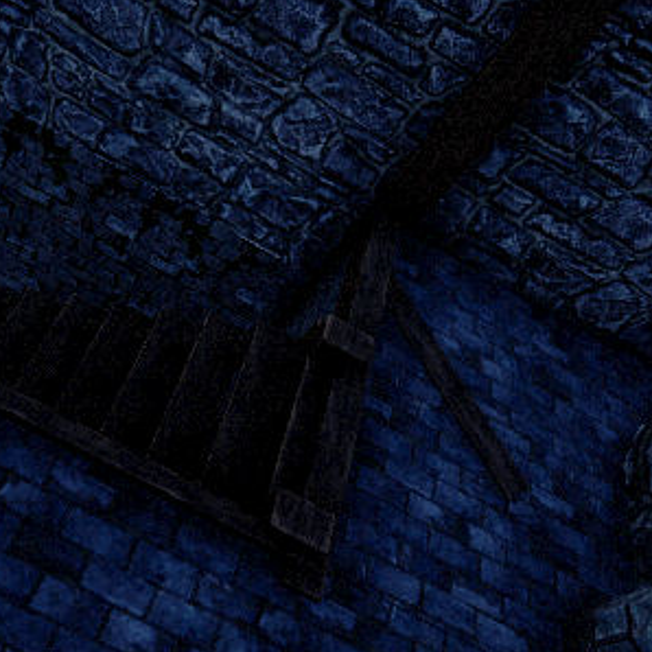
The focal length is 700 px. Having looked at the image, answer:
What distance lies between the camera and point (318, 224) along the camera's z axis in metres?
6.45

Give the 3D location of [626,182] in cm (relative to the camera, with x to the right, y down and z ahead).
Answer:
(211, -103, 576)

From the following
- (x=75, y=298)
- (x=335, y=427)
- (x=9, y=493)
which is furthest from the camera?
(x=75, y=298)

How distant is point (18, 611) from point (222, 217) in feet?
14.2

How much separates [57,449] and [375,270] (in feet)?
9.75

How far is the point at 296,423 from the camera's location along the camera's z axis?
4.45 m

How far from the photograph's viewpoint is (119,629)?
3.16 metres

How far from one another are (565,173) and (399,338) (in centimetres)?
175

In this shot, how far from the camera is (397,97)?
5.53m

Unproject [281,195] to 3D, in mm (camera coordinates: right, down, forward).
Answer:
(-441, -1137, 6297)

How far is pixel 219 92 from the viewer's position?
570 centimetres

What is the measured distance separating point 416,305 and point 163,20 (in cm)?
295

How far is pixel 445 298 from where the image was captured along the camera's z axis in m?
6.00

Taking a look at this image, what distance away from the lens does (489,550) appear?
470cm

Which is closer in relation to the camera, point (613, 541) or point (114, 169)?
point (613, 541)

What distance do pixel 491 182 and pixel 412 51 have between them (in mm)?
1234

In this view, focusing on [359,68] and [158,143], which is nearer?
[359,68]

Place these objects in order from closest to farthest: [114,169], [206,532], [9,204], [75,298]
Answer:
1. [206,532]
2. [75,298]
3. [114,169]
4. [9,204]

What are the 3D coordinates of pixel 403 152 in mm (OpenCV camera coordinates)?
(549, -1353, 5836)

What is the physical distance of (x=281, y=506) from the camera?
3.81m

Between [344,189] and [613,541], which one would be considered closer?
[613,541]

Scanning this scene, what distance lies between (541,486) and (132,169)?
4302 mm

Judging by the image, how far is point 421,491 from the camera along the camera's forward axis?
4.68m
